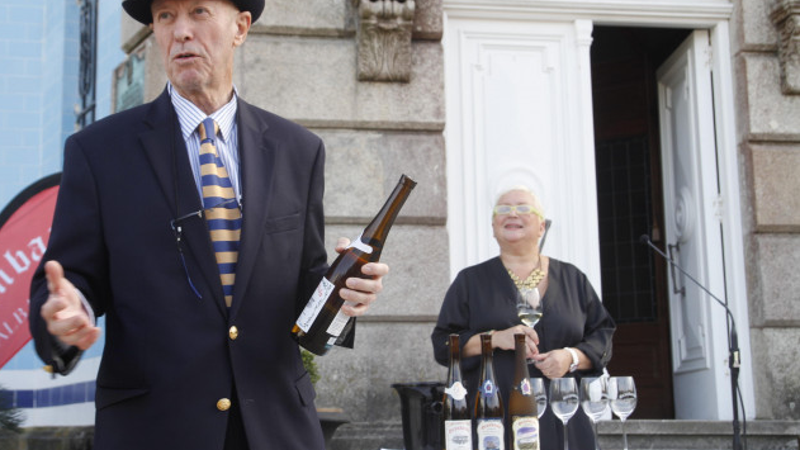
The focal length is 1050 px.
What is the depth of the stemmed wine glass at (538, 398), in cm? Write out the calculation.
Edge pixels: (531, 377), (541, 417)
Physical size ≈ 16.0 cm
Size in the image = sqrt((541 - 531)^2 + (417 - 377)^2) = 41 px
Depth = focal length * physical size / size in the image = 1050 * 16.0 / 41 = 409.8 cm
